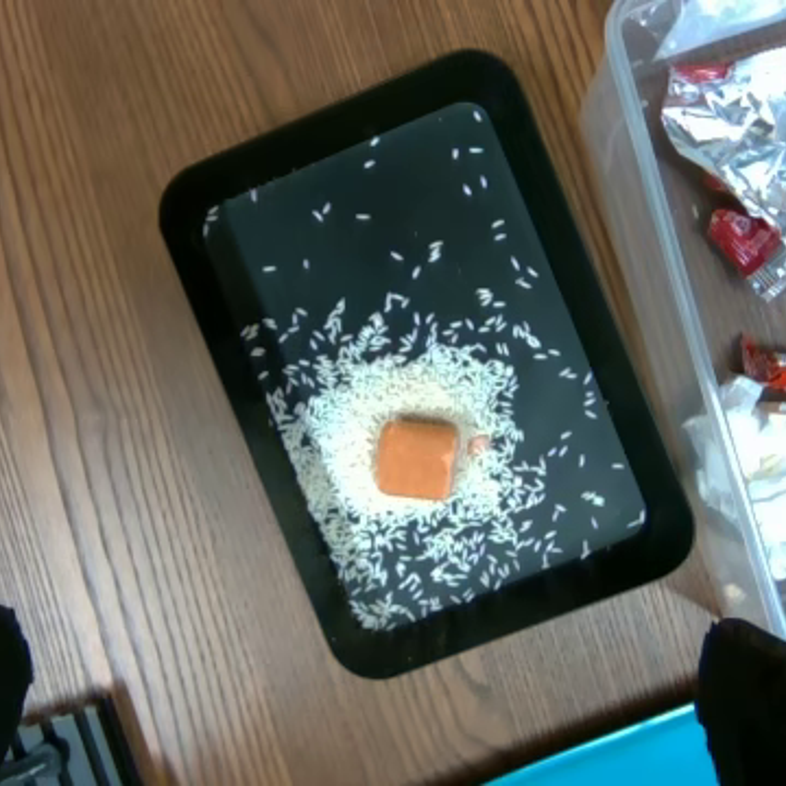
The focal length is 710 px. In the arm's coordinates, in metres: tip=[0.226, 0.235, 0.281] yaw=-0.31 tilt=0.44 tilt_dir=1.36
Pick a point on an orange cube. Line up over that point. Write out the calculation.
Orange cube: pixel (418, 446)
Going straight down, the gripper lands at: (385, 453)
Offset right in the picture ≈ 0.016 m
Offset up in the picture ≈ 0.004 m
Picture right, in the arm's axes = (cos(yaw), sin(yaw)) = (cos(-0.31), sin(-0.31)) = (0.952, -0.305)
Picture up, in the arm's axes = (-sin(yaw), cos(yaw)) = (0.305, 0.952)
Move = offset right × picture right + offset up × picture up = 0.016 × (0.952, -0.305) + 0.004 × (0.305, 0.952) = (0.016, -0.001) m
Target = tip + move = (0.226, 0.235) + (0.016, -0.001) = (0.242, 0.234) m
Distance to move = √(0.016² + (-0.001)²) = 0.016 m
Lined up to begin with (within 0.02 m)? 0.016 < 0.02, so yes
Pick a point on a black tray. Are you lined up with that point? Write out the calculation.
Black tray: pixel (466, 77)
Going straight down, the gripper lands at: (385, 453)
Offset right in the picture ≈ 0.040 m
Offset up in the picture ≈ 0.194 m
Picture right, in the arm's axes = (cos(yaw), sin(yaw)) = (cos(-0.31), sin(-0.31)) = (0.952, -0.305)
Picture up, in the arm's axes = (-sin(yaw), cos(yaw)) = (0.305, 0.952)
Move = offset right × picture right + offset up × picture up = 0.040 × (0.952, -0.305) + 0.194 × (0.305, 0.952) = (0.097, 0.172) m
Target = tip + move = (0.226, 0.235) + (0.097, 0.172) = (0.323, 0.407) m
Distance to move = √(0.097² + 0.172²) = 0.197 m
Lined up (within 0.02 m)? 0.197 ≥ 0.02, so no
